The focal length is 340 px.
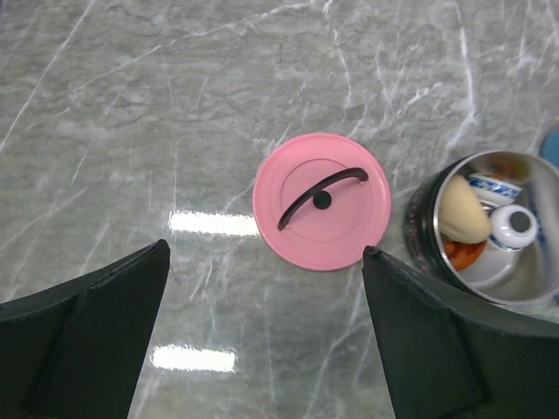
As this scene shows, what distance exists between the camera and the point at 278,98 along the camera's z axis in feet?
1.083

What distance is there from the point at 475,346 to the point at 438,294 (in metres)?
0.027

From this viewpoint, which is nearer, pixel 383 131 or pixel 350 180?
pixel 350 180

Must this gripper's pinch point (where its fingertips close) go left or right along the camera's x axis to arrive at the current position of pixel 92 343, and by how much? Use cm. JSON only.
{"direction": "left", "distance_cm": 4.4}

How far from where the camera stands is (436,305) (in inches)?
3.25

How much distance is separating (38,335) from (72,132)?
30.6 cm

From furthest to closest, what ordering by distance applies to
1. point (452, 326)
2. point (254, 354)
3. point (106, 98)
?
point (106, 98) > point (254, 354) > point (452, 326)

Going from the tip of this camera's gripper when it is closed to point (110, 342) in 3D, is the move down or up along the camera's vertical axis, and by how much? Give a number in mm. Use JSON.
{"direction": "down", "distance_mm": 21}

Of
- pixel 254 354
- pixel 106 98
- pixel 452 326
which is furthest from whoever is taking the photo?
pixel 106 98

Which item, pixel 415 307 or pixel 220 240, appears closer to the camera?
pixel 415 307

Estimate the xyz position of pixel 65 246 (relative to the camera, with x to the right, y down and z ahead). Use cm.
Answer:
(-19.2, 3.1, 30.6)

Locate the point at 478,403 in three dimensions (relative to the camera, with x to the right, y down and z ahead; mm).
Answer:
(39, 38, 66)

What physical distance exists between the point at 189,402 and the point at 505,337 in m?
0.298

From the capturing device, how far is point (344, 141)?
0.305 metres

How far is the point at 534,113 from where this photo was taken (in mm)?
335

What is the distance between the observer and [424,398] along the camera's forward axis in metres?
0.086

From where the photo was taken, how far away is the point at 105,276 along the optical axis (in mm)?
103

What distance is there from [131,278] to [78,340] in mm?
31

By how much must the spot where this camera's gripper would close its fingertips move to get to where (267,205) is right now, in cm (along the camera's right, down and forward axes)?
(-0.3, -2.3, 14.7)

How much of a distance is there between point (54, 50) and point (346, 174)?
308mm

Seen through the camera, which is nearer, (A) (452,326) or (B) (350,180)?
(A) (452,326)

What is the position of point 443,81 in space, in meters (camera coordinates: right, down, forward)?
(0.164, -0.130, 0.337)

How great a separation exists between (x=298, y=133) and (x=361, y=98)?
0.237 ft

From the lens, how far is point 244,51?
336mm

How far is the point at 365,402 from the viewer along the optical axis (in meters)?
0.294

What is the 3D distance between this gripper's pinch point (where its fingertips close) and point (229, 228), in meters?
0.167

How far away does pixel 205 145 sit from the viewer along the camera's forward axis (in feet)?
1.056
